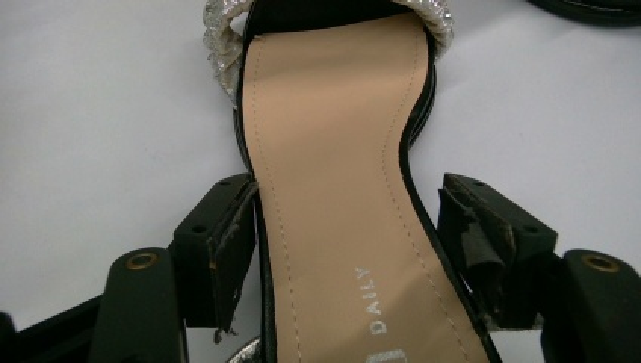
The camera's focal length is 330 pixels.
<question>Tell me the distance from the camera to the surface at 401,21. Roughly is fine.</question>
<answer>roughly 144 mm</answer>
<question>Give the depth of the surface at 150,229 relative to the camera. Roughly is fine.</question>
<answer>roughly 124 mm</answer>
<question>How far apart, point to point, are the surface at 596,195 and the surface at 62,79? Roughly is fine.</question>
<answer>roughly 237 mm</answer>
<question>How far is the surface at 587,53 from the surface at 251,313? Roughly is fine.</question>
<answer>roughly 196 mm</answer>
